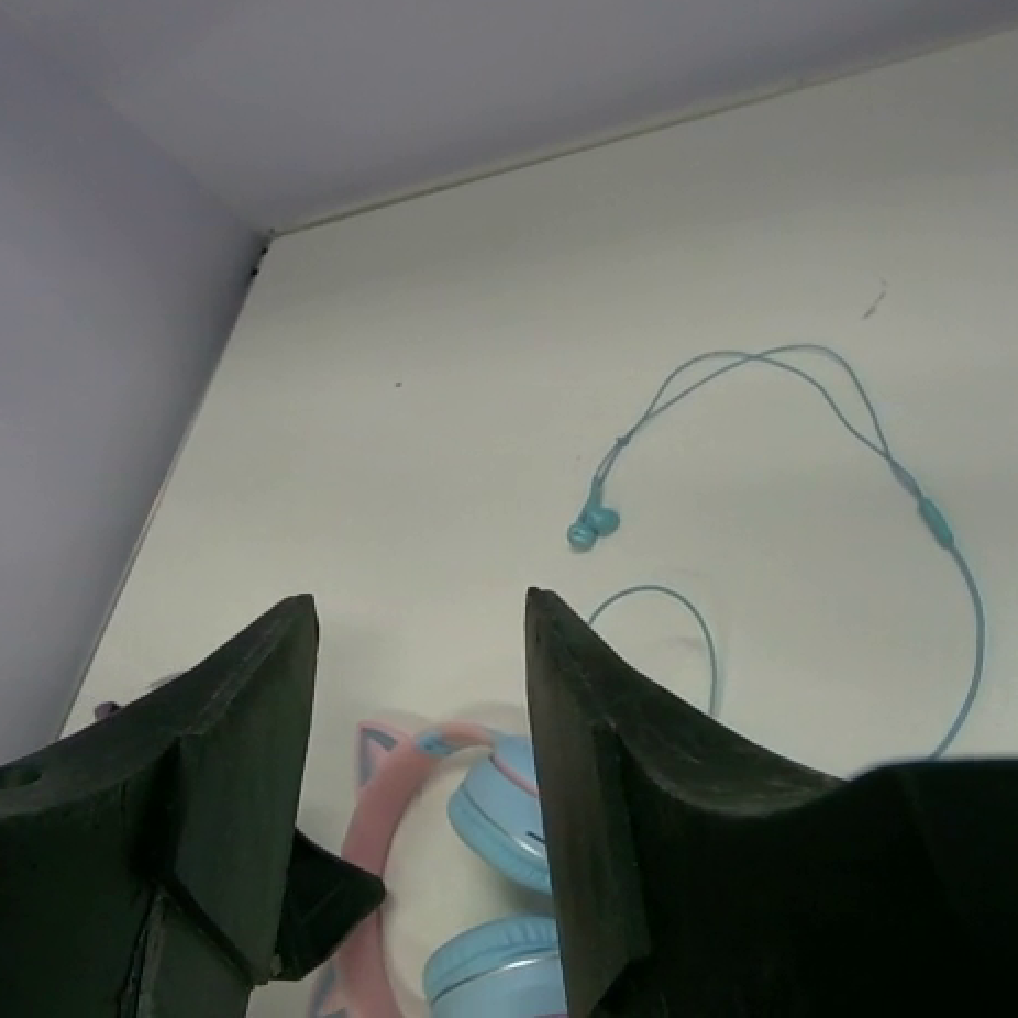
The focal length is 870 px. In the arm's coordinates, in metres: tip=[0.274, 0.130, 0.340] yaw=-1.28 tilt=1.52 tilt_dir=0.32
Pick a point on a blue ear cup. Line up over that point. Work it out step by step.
Blue ear cup: at (498, 972)
Spot straight below the gripper: (890, 908)
Error right in the image ≈ -0.148 m
Error up in the image ≈ -0.016 m
Image right, in the arm's axes = (cos(yaw), sin(yaw)) = (cos(-1.28), sin(-1.28)) = (0.287, -0.958)
Image up, in the arm's axes = (-sin(yaw), cos(yaw)) = (0.958, 0.287)
Move = error right × image right + error up × image up = -0.148 × (0.287, -0.958) + (-0.016) × (0.958, 0.287) = (-0.058, 0.137) m
Goal = tip + move = (0.274, 0.130) + (-0.058, 0.137) = (0.216, 0.267) m
Length of the move = √((-0.058)² + 0.137²) = 0.149 m
Lined up before moving (within 0.02 m)? 0.149 ≥ 0.02, so no
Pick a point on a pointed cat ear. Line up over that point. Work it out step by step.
Pointed cat ear: at (381, 737)
Spot straight below the gripper: (890, 908)
Error right in the image ≈ -0.257 m
Error up in the image ≈ 0.127 m
Image right, in the arm's axes = (cos(yaw), sin(yaw)) = (cos(-1.28), sin(-1.28)) = (0.287, -0.958)
Image up, in the arm's axes = (-sin(yaw), cos(yaw)) = (0.958, 0.287)
Move = error right × image right + error up × image up = -0.257 × (0.287, -0.958) + 0.127 × (0.958, 0.287) = (0.048, 0.283) m
Goal = tip + move = (0.274, 0.130) + (0.048, 0.283) = (0.322, 0.413) m
Length of the move = √(0.048² + 0.283²) = 0.287 m
Lined up before moving (within 0.02 m)? 0.287 ≥ 0.02, so no
